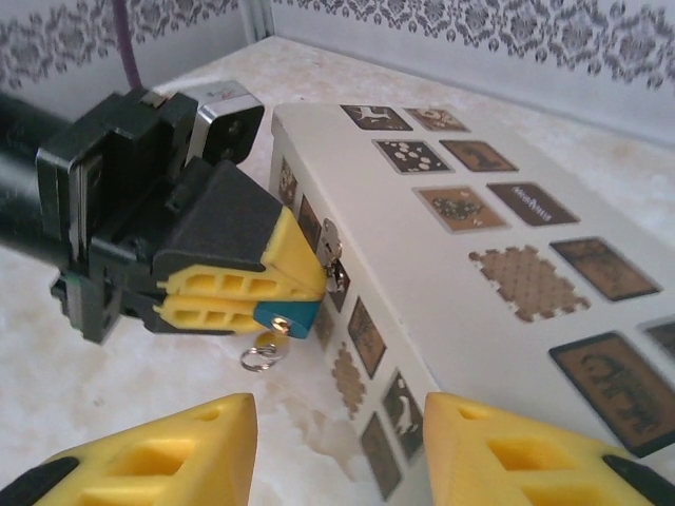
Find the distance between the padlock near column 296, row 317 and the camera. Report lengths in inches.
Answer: 6.8 inches
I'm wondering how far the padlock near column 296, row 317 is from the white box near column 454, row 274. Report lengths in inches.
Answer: 2.6 inches
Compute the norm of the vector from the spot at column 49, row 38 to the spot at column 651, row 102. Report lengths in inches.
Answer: 28.3 inches
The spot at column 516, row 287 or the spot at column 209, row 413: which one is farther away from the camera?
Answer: the spot at column 516, row 287
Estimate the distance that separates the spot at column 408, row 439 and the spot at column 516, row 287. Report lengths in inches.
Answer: 2.8 inches
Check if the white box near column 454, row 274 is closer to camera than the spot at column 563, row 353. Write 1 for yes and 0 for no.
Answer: 0
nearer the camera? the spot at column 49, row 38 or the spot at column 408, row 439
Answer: the spot at column 408, row 439
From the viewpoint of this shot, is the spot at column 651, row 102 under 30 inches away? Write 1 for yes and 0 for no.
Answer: 1
